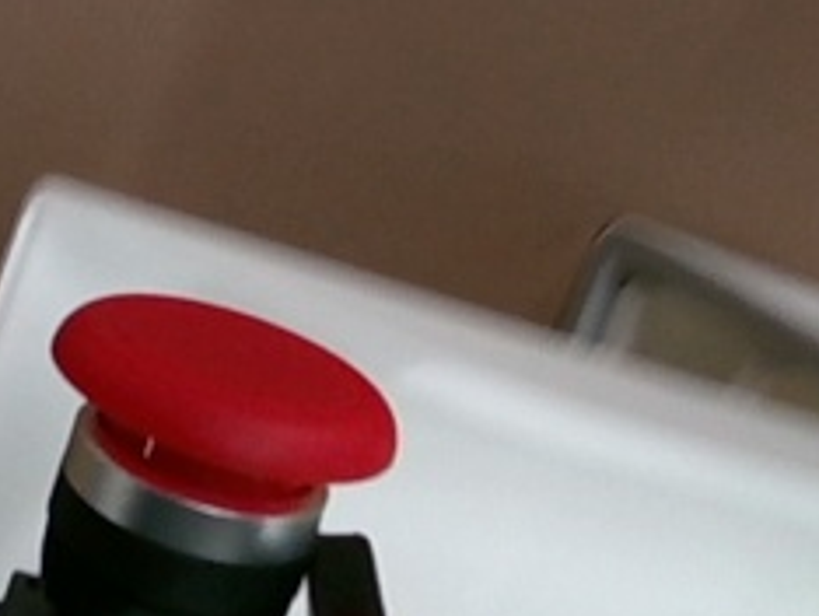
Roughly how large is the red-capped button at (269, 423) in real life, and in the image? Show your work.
Physical size ≈ 3.8 cm
Edges: (54, 351), (389, 463)
Size in the image = sqrt((389 - 54)^2 + (463 - 351)^2) = 353 px
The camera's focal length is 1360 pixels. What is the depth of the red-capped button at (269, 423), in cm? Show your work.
Depth = focal length * physical size / size in the image = 1360 * 3.8 / 353 = 14.6 cm
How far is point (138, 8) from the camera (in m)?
0.389
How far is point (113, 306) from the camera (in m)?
0.156
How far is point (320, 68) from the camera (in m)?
0.403
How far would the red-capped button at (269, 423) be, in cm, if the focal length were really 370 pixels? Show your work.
Depth = focal length * physical size / size in the image = 370 * 3.8 / 353 = 4.0 cm
